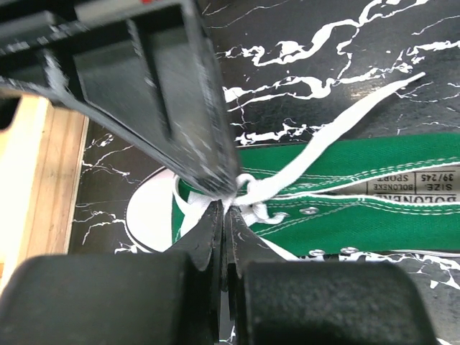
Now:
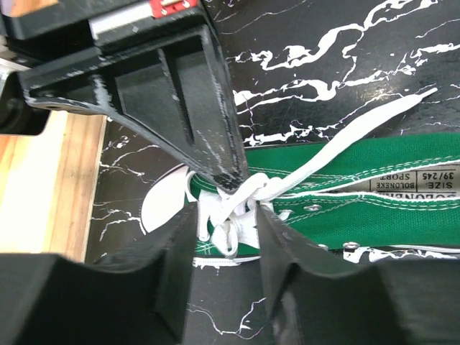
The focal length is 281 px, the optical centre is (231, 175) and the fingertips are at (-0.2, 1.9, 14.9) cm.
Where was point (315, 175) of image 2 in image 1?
[312, 176]
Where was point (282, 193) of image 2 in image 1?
[277, 194]
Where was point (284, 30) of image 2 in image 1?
[276, 25]
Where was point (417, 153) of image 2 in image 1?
[419, 154]
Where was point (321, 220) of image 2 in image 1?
[318, 224]
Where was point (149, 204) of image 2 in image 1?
[134, 206]
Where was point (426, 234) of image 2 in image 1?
[429, 239]
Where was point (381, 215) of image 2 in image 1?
[381, 219]
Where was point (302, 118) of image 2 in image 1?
[295, 117]
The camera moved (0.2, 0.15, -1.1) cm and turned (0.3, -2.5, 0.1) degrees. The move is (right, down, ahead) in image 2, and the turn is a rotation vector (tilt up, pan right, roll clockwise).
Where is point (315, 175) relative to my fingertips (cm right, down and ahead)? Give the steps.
In image 1: (312, 176)
Lens distortion: small
With the camera's turn undone = (312, 176) rotated by (-0.3, 2.5, -0.1) degrees = (325, 177)
Parallax in x = 325 - 315 = 10 px
Pixels from centre = 325 - 231 = 94 px
Depth = (focal length * move right - pixels from centre * move ahead) / parallax = (281 * 0.2 - 94 * (-1.1)) / 10 = (56.2 - (-103.4)) / 10 = 159.6 / 10 = 16.0 cm
Right of the camera = (x - centre x) * depth / focal length = (315 - 231) * 16.0 / 281 = 4.8 cm
Down from the camera = (y - centre y) * depth / focal length = (175 - 175) * 16.0 / 281 = 0.0 cm
From the fingertips = (right, down, depth) - fingertips = (4.8, 0.0, 16.0) - (-0.2, 1.9, 14.9) = (5.0, -1.9, 1.1) cm
Between the fingers? no
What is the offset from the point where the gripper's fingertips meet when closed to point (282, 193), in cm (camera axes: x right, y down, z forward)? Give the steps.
In image 1: (277, 194)
Lens distortion: small
With the camera's turn undone = (277, 194) rotated by (-0.3, 2.5, -0.1) degrees = (290, 196)
Parallax in x = 290 - 282 = 8 px, too small to triangulate
Depth ~ 14.6 cm
Right of the camera = (x - centre x) * depth / focal length = (282 - 231) * 14.6 / 281 = 2.6 cm
Down from the camera = (y - centre y) * depth / focal length = (193 - 175) * 14.6 / 281 = 0.9 cm
From the fingertips = (right, down, depth) - fingertips = (2.6, 0.9, 14.6) - (-0.2, 1.9, 14.9) = (2.8, -1.0, -0.3) cm
Between the fingers? maybe
